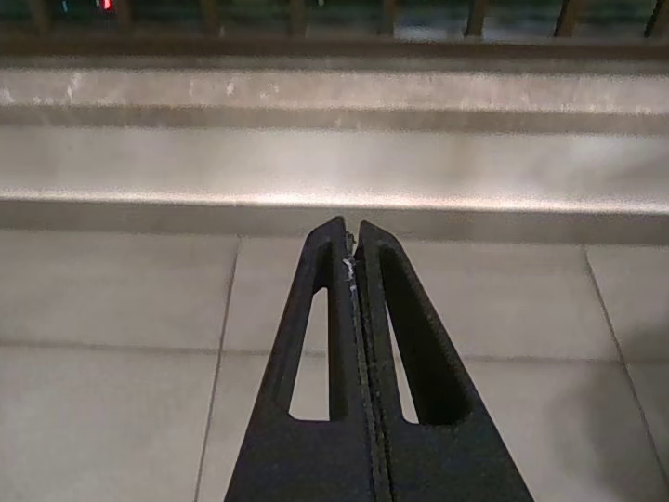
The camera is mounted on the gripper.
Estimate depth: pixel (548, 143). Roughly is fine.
36 in
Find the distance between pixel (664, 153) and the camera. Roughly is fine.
37 in
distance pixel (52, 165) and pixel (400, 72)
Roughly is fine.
22 in
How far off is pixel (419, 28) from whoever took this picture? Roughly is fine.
35 in
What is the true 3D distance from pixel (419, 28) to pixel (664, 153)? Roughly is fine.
16 in
